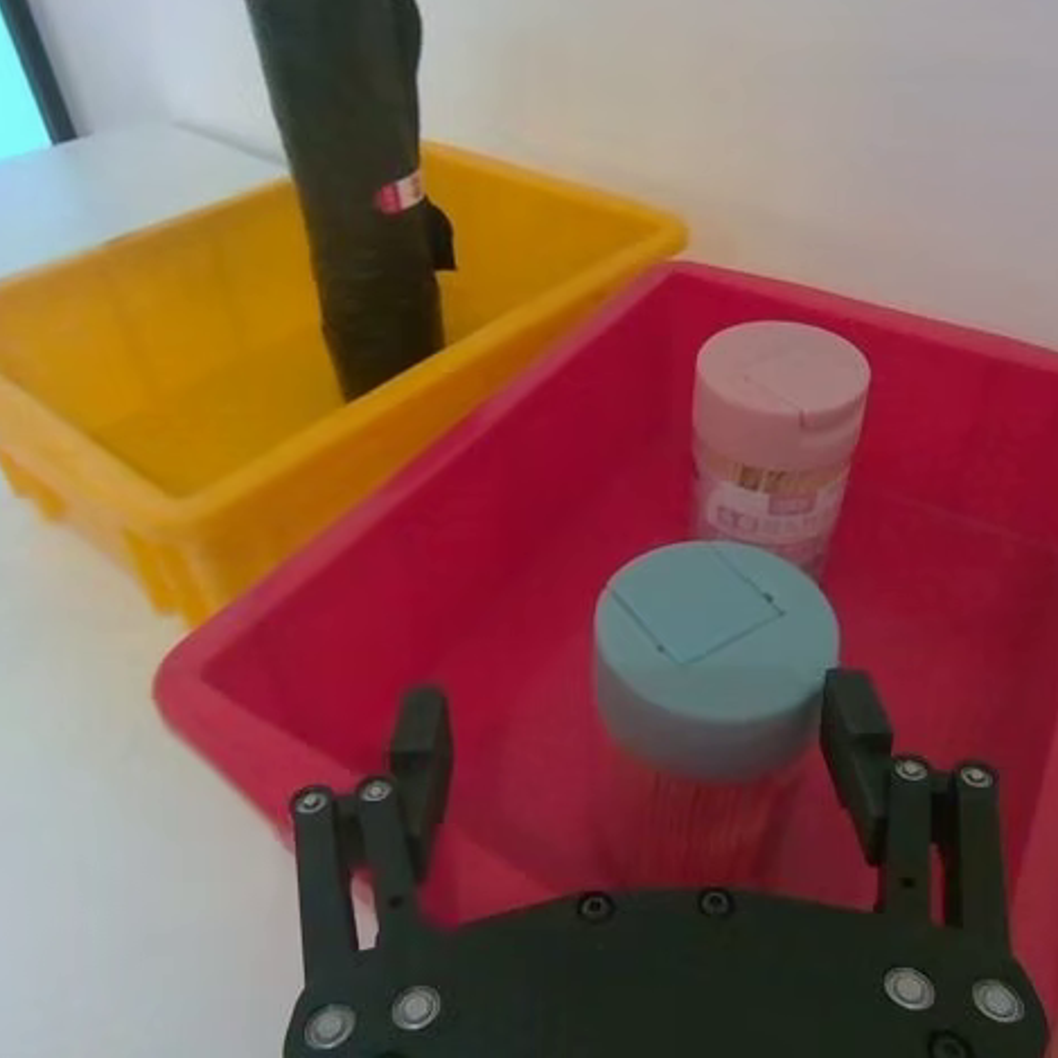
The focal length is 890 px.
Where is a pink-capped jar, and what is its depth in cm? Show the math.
Pixel: (779, 398)
Edges: (693, 420), (850, 462)
Apparent size = √((850 - 693)² + (462 - 420)²) = 163 px
Physical size ≈ 4.6 cm
Distance from the camera = focal length · physical size / apparent size = 890 · 4.6 / 163 = 25.1 cm
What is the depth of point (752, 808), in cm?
18.1
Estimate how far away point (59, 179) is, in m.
0.564
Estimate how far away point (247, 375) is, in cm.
39.5
